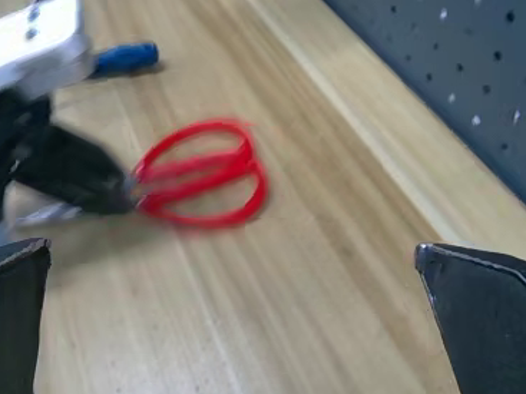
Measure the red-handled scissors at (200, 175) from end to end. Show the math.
Real span ≈ 7.5 cm
Edge pixels: (139, 185), (261, 167)
Apparent span = √((261 − 139)² + (185 − 167)²) = 123 px
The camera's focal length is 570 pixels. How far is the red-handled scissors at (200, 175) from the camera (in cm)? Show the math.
Distance from the camera = focal length × real span ÷ apparent span = 570 × 7.5 ÷ 123 = 34.8 cm
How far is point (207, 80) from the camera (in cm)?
41.0
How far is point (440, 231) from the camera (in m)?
0.31
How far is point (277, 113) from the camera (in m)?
0.38
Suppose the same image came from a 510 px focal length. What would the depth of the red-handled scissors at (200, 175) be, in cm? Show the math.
Distance from the camera = focal length × real span ÷ apparent span = 510 × 7.5 ÷ 123 = 31.1 cm
